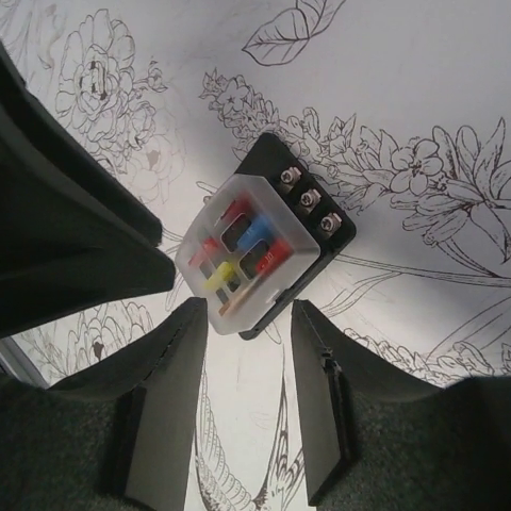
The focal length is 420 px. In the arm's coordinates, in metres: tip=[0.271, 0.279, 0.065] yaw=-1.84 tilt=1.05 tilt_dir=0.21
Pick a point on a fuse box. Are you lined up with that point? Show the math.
Fuse box: at (268, 231)
Going straight down, the gripper lands at: (322, 296)
Offset right in the image ≈ -0.009 m
Offset up in the image ≈ 0.029 m
Image right, in the arm's axes = (cos(yaw), sin(yaw)) = (cos(-1.84), sin(-1.84)) = (-0.266, -0.964)
Image up, in the arm's axes = (-sin(yaw), cos(yaw)) = (0.964, -0.266)
Move = offset right * image right + offset up * image up = -0.009 * (-0.266, -0.964) + 0.029 * (0.964, -0.266) = (0.030, 0.001) m
Goal = tip + move = (0.271, 0.279) + (0.030, 0.001) = (0.301, 0.280) m
Length of the move = sqrt(0.030^2 + 0.001^2) = 0.030 m
Lined up (within 0.02 m)? 0.030 >= 0.02, so no
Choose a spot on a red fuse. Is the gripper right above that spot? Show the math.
Red fuse: at (276, 256)
Going straight down, the gripper lands at: (322, 296)
Offset right in the image ≈ -0.006 m
Offset up in the image ≈ 0.018 m
Image right, in the arm's axes = (cos(yaw), sin(yaw)) = (cos(-1.84), sin(-1.84)) = (-0.266, -0.964)
Image up, in the arm's axes = (-sin(yaw), cos(yaw)) = (0.964, -0.266)
Move = offset right * image right + offset up * image up = -0.006 * (-0.266, -0.964) + 0.018 * (0.964, -0.266) = (0.019, 0.001) m
Goal = tip + move = (0.271, 0.279) + (0.019, 0.001) = (0.290, 0.280) m
Length of the move = sqrt(0.019^2 + 0.001^2) = 0.019 m
Lined up (within 0.02 m)? 0.019 < 0.02, so yes
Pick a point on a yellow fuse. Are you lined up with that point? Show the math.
Yellow fuse: at (224, 274)
Going straight down, the gripper lands at: (322, 296)
Offset right in the image ≈ -0.034 m
Offset up in the image ≈ 0.010 m
Image right, in the arm's axes = (cos(yaw), sin(yaw)) = (cos(-1.84), sin(-1.84)) = (-0.266, -0.964)
Image up, in the arm's axes = (-sin(yaw), cos(yaw)) = (0.964, -0.266)
Move = offset right * image right + offset up * image up = -0.034 * (-0.266, -0.964) + 0.010 * (0.964, -0.266) = (0.019, 0.030) m
Goal = tip + move = (0.271, 0.279) + (0.019, 0.030) = (0.290, 0.309) m
Length of the move = sqrt(0.019^2 + 0.030^2) = 0.036 m
Lined up (within 0.02 m)? 0.036 >= 0.02, so no
